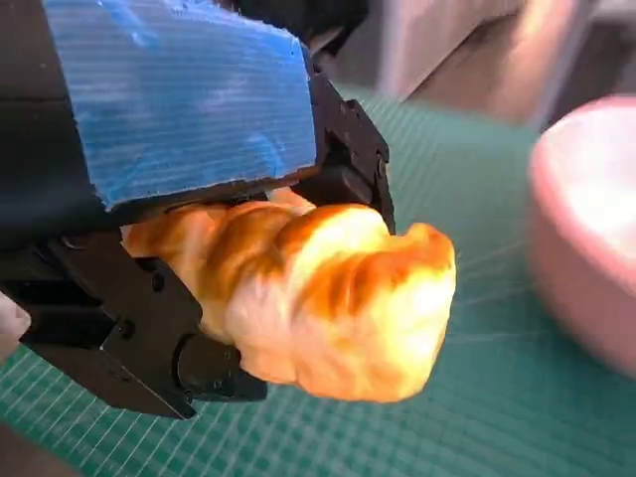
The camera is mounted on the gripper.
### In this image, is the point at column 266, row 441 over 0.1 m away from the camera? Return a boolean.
true

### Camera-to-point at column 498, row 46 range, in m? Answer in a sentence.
It's about 2.03 m away.

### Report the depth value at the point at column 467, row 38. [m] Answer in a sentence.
Its depth is about 2.07 m.

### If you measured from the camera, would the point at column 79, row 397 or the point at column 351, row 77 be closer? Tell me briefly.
the point at column 79, row 397

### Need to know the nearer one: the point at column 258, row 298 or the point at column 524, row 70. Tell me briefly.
The point at column 258, row 298, I think.

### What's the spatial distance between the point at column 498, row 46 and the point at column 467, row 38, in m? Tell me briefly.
Best guess: 0.16 m.

